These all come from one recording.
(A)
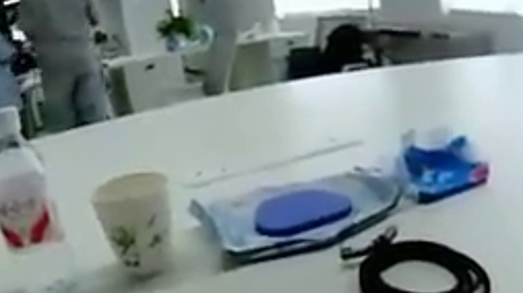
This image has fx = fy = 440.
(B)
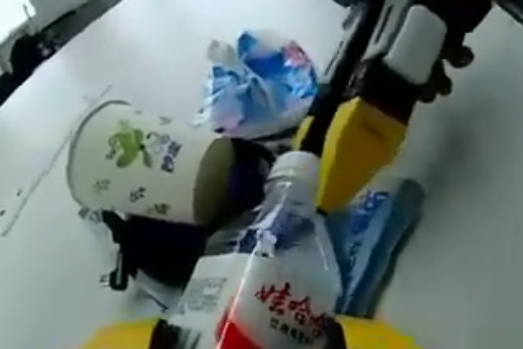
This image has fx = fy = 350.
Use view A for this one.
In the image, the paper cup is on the left.
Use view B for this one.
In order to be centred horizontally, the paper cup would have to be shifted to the right.
